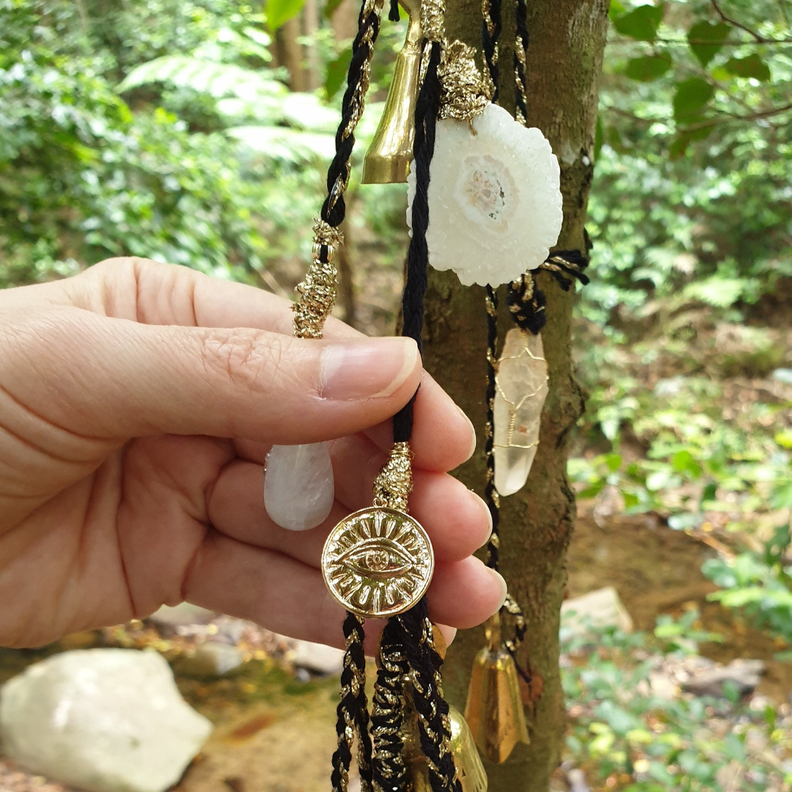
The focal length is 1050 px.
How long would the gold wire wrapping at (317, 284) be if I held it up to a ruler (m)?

Roughly 0.026 meters at its longest.

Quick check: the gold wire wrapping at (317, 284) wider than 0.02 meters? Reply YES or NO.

NO

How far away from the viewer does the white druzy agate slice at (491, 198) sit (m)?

0.244 meters.

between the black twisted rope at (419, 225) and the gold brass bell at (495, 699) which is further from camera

The gold brass bell sits farther back.

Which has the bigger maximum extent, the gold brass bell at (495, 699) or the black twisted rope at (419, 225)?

The black twisted rope, in real size.

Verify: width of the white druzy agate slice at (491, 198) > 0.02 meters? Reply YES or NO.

YES

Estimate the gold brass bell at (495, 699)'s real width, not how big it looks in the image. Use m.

Probably around 0.014 meters.

